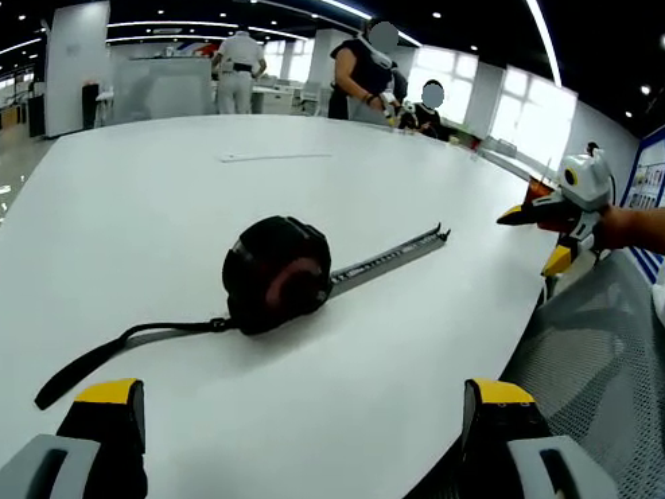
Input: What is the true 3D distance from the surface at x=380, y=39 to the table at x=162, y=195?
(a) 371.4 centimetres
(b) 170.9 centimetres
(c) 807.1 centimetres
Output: (b)
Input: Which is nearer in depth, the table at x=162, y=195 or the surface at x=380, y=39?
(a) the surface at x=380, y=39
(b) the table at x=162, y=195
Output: (b)
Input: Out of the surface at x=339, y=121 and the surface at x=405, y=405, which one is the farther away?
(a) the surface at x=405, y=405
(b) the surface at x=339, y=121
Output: (b)
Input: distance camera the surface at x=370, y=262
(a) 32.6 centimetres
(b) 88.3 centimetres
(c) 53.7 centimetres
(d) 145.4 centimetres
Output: (a)
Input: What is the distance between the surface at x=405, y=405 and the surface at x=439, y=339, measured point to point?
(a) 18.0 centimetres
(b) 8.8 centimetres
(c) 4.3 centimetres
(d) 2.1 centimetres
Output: (b)
